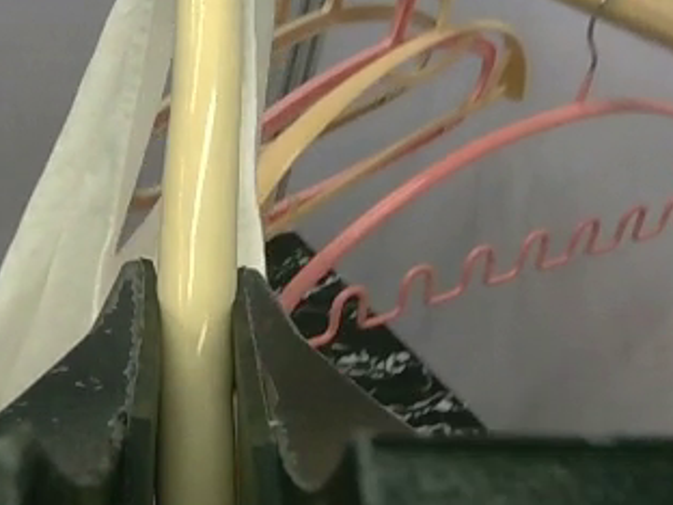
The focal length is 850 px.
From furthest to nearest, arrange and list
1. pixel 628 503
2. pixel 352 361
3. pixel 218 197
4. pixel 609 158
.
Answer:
1. pixel 352 361
2. pixel 609 158
3. pixel 218 197
4. pixel 628 503

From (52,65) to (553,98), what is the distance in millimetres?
532

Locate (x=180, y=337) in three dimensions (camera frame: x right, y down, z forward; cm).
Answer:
(-2.2, 1.2, 12.0)

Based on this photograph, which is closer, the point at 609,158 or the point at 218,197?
the point at 218,197

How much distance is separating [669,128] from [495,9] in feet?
0.72

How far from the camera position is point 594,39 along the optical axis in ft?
2.63

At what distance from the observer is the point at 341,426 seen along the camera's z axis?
81mm

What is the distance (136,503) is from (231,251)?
6.0 cm

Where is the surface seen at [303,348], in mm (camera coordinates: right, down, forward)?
(-4, 11, 103)

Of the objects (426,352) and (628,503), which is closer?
(628,503)

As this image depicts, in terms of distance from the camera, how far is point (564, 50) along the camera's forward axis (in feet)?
2.72

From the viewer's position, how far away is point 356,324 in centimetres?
107.7

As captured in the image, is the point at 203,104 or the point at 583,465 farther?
the point at 203,104

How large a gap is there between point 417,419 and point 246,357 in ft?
2.97

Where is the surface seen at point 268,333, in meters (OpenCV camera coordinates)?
(-0.009, 0.010, 0.108)

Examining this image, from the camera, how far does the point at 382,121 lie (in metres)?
1.03

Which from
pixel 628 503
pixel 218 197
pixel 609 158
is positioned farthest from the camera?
pixel 609 158

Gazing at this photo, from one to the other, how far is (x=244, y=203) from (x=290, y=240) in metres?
1.06

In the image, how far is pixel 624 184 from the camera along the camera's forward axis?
2.654 ft

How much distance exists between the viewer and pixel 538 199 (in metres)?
0.89

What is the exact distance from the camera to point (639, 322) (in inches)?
32.63

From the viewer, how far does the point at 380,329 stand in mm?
1097

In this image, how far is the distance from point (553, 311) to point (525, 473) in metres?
0.89
